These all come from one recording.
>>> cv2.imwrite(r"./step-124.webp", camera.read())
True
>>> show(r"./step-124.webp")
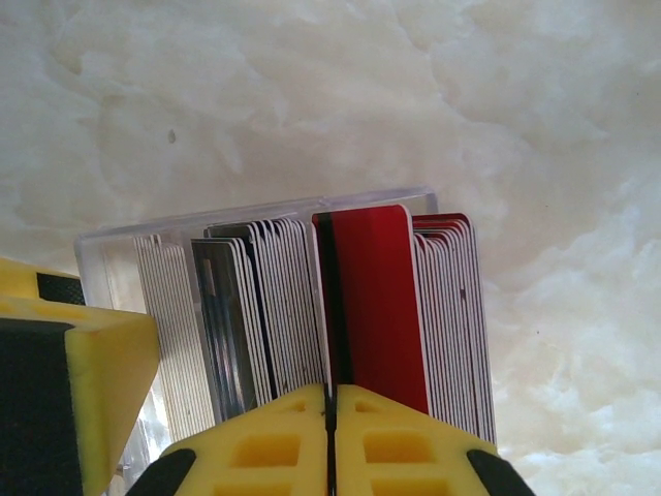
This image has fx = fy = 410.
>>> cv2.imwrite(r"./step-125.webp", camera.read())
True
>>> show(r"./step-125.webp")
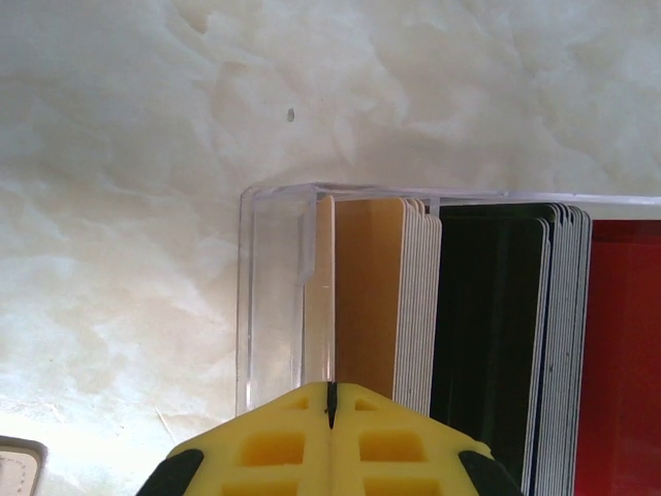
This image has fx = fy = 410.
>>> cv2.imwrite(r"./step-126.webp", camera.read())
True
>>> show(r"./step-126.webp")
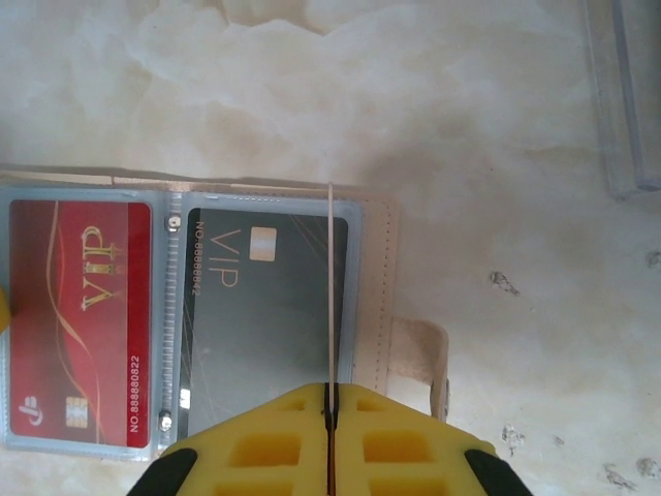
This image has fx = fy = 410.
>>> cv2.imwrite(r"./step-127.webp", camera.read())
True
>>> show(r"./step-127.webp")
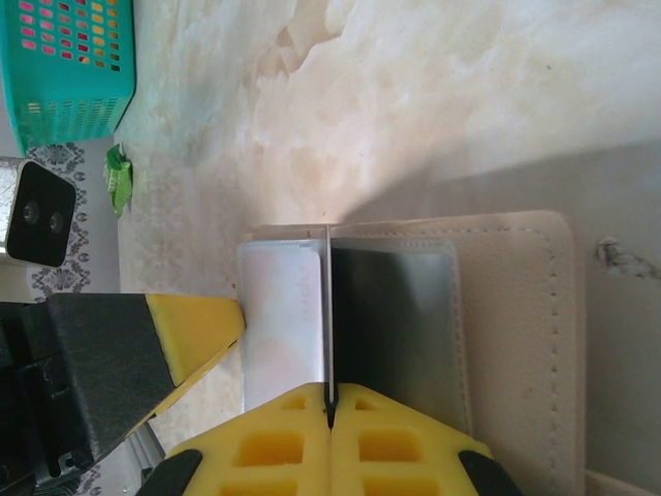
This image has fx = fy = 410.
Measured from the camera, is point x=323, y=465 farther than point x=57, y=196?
No
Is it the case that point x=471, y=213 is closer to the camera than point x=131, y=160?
Yes
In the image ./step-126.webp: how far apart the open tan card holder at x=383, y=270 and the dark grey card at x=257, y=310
45 mm
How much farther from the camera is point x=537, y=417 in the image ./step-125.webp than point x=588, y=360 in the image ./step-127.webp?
24 mm
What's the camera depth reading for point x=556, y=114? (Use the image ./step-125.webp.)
174 mm
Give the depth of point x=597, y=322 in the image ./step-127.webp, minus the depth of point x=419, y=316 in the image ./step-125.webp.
-32 mm
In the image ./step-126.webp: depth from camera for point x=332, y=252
136 mm
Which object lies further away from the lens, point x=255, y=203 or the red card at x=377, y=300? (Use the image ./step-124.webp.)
Point x=255, y=203
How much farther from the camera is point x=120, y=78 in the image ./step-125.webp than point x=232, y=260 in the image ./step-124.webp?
42 mm
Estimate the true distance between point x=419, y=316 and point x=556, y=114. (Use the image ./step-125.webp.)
127 mm
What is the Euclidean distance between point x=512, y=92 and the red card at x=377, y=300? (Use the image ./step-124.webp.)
124 mm
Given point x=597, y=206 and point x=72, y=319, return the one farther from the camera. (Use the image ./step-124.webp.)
Point x=597, y=206
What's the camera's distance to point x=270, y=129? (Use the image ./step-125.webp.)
148 mm
